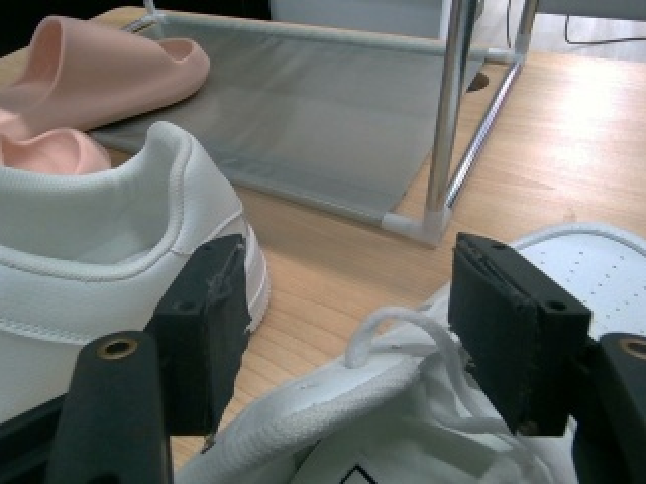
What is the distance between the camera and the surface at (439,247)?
26.1 cm or so.
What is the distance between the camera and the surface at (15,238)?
19.3 cm or so.
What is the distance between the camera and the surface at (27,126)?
34.8 cm or so.
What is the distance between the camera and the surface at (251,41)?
50.1 cm or so.
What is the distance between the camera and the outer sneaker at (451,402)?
11.6 cm or so.
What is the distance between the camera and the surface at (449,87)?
19.3 cm or so.
